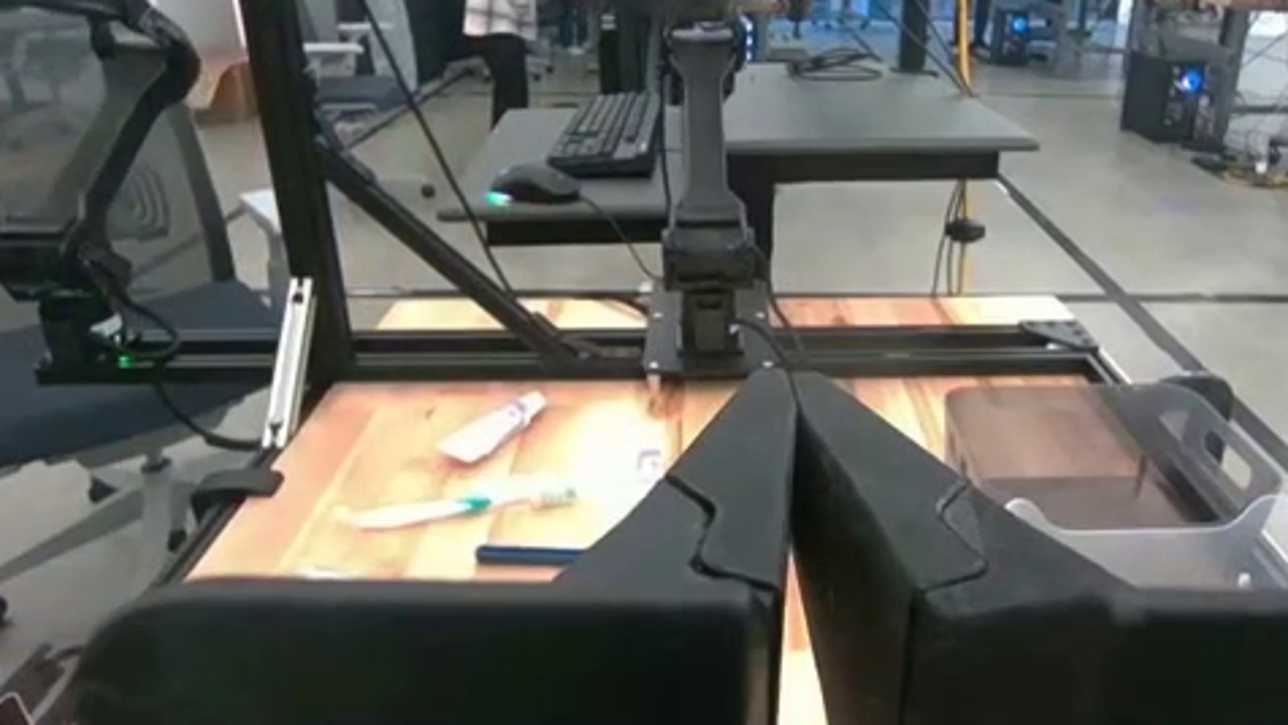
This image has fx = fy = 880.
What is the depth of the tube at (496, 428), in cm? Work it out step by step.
Real size ≈ 10.2 cm
Edge pixels: (448, 459), (544, 398)
Apparent size = √((544 − 448)² + (459 − 398)²) = 114 px
Distance = focal length × real size / apparent size = 880 × 10.2 / 114 = 78.7 cm
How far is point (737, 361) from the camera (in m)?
0.830
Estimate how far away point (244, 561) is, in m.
0.601
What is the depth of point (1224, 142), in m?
4.474
